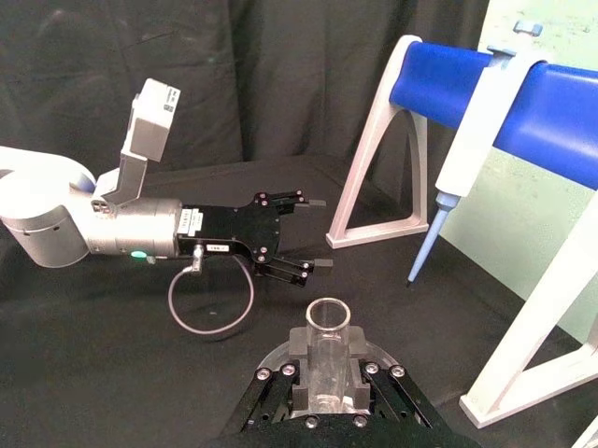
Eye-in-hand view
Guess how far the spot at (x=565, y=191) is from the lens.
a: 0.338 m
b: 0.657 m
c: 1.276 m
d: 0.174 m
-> b
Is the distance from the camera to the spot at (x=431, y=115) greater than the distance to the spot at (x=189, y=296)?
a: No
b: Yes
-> a
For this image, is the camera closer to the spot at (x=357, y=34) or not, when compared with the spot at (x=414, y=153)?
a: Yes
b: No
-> b
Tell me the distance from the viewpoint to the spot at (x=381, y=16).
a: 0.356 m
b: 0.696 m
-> b
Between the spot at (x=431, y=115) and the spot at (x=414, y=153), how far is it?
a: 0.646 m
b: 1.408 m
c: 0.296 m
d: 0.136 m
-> d
